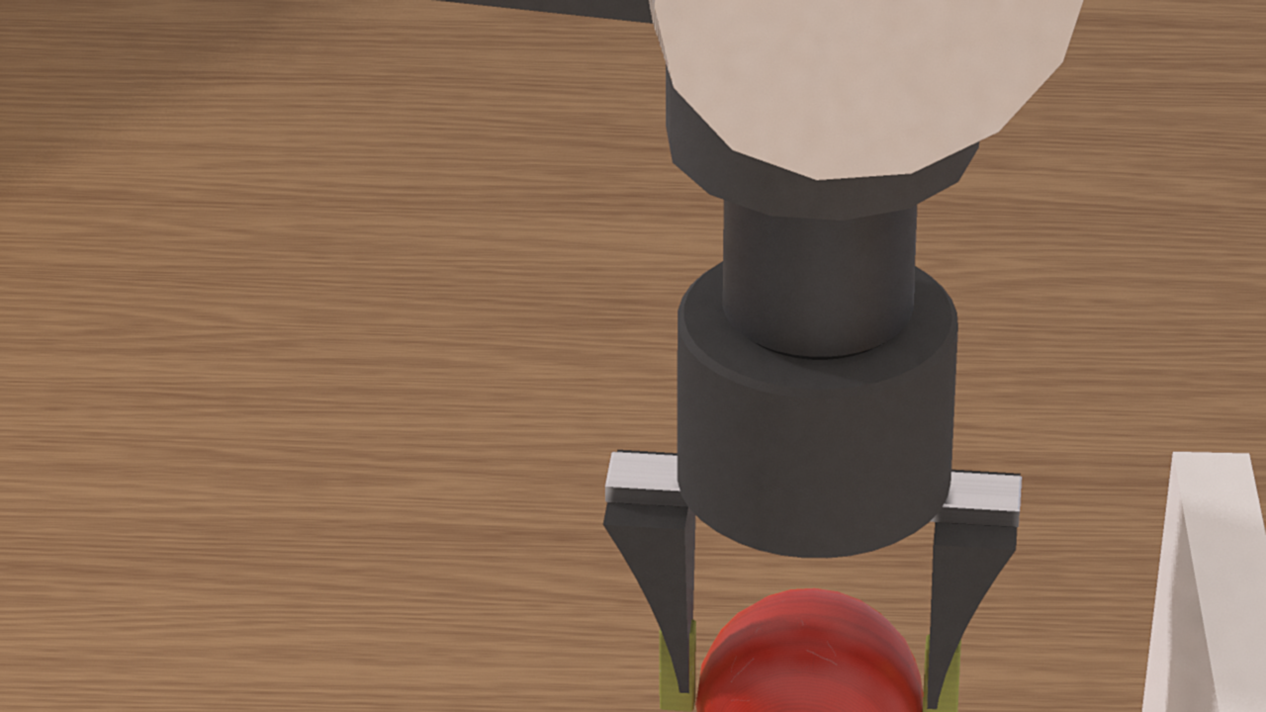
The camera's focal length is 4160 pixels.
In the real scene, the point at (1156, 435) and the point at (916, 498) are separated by 2.169 m, point to point.
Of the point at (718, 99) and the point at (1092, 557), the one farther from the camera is the point at (1092, 557).
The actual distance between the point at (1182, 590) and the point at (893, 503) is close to 0.085 m.
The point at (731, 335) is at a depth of 1.035 m.
